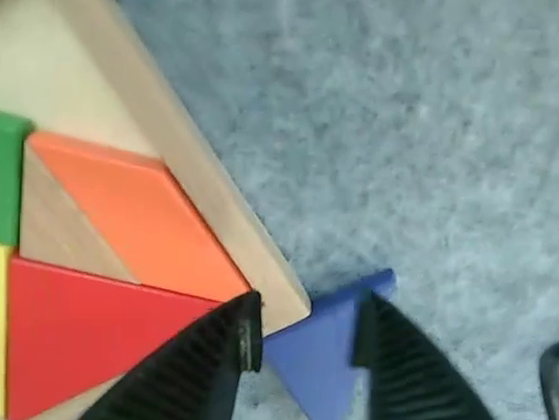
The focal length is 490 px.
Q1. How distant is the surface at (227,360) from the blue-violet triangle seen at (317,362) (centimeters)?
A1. They're about 5.8 centimetres apart.

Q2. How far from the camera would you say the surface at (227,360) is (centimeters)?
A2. About 10.3 centimetres from the camera.

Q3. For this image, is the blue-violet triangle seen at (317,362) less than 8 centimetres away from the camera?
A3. no

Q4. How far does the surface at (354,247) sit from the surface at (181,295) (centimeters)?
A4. Around 5.2 centimetres, point to point.

